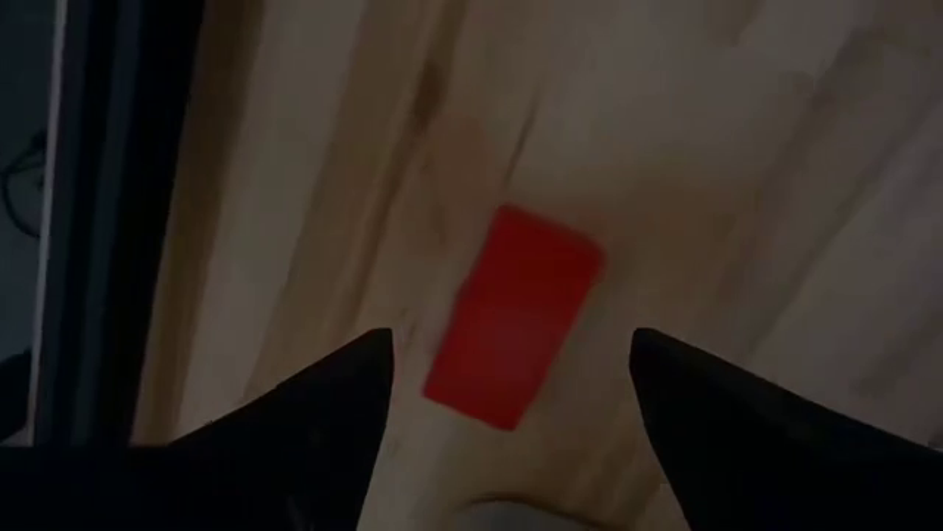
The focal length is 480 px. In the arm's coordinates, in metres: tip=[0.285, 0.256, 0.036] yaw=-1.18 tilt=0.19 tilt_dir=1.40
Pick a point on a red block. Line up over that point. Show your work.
Red block: pixel (514, 313)
Spot straight below the gripper: (525, 319)
Error right in the picture ~ -0.002 m
Error up in the picture ~ 0.002 m
Picture right, in the arm's axes = (cos(yaw), sin(yaw)) = (cos(-1.18), sin(-1.18)) = (0.381, -0.925)
Picture up, in the arm's axes = (-sin(yaw), cos(yaw)) = (0.925, 0.381)
Move = error right * picture right + error up * picture up = -0.002 * (0.381, -0.925) + 0.002 * (0.925, 0.381) = (0.001, 0.003) m
Target = tip + move = (0.285, 0.256) + (0.001, 0.003) = (0.286, 0.259) m
Length of the move = sqrt(0.001**2 + 0.003**2) = 0.003 m
Lined up already (within 0.02 m)? 0.003 < 0.02, so yes
